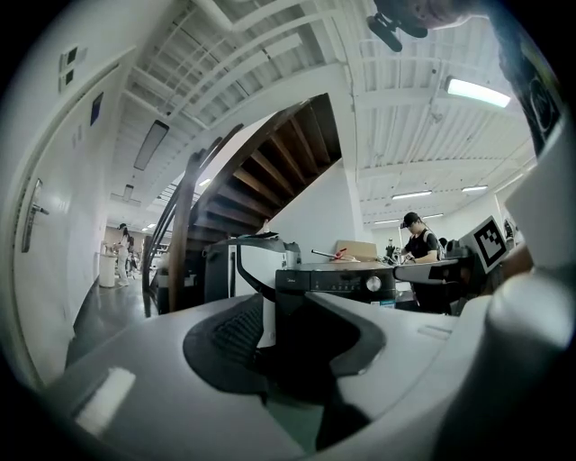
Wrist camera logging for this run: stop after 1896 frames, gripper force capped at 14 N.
What's the spatial distance between the panel @ (x=337, y=281) and the spot at (x=341, y=105)? Give it in m. Round it. Reply in plain English. -> That's roughly 1.7 m.
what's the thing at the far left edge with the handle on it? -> It's a white door.
Need the closer of the spot at (x=305, y=103) and the panel @ (x=337, y=281) to the camera. Reply in plain English. -> The panel @ (x=337, y=281) is nearer.
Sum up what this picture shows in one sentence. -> A wide fisheye shot of a white workshop-like room with a staircase, a person working on the right and some black and grey equipment up close.
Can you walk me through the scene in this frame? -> It's a fisheye view of a bright indoor space with white walls and a white ribbed ceiling with strip lights. A staircase rises in the middle, with a white door on the left and a person in a black cap and dark top on the right. In the foreground there's a pale surface with black parts and a dark panel with a knob.
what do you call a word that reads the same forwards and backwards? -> A palindrome.
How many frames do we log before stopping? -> Logging stops after 1896 frames.
How long would a straight line from the spot at (x=284, y=231) to the spot at (x=305, y=103) be? Give it in m. Round it. Reply in plain English. -> 1.9 m or so.
Give me the depth of the spot at (x=310, y=225). Give it in m. Round it. Reply in plain English. -> The spot at (x=310, y=225) sits about 2.2 m away.
